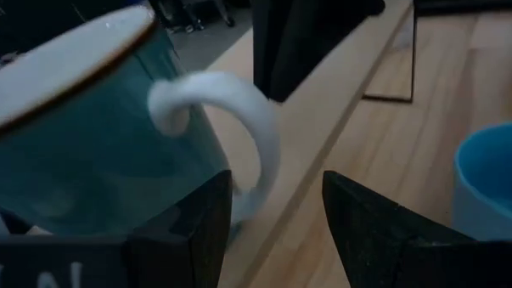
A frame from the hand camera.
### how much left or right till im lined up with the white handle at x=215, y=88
0.024m to the left, roughly.

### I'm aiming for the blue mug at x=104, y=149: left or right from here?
Left, judging by the image.

